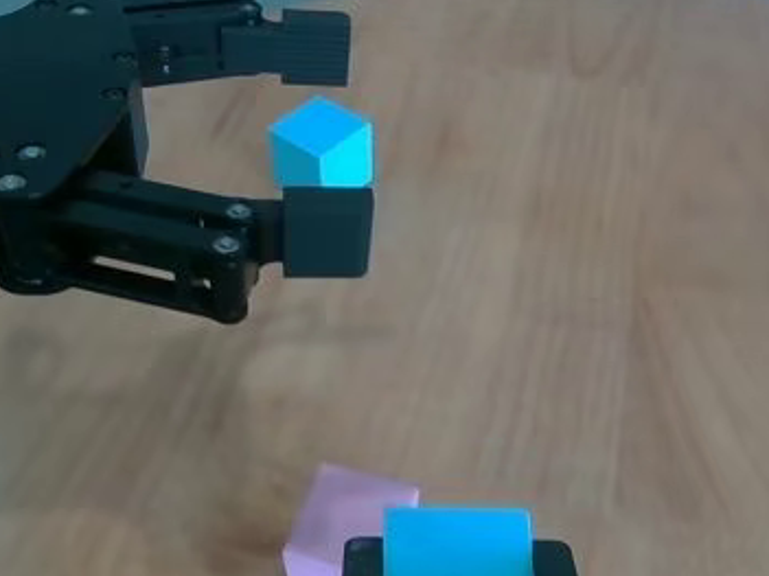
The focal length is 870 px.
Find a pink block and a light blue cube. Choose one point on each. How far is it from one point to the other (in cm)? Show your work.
Pink block: pixel (345, 502), depth ≈ 23.8 cm
Light blue cube: pixel (320, 141), depth ≈ 34.4 cm
Offset in the image plane ≈ 12.5 cm
Depth offset = 34.4 − 23.8 = 10.6 cm
Distance = √(offset in the image plane² + depth offset²) = √(12.5² + 10.6²) = 16.4 cm
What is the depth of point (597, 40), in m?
0.455
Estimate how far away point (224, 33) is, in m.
0.222
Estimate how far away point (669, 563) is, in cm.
26.1
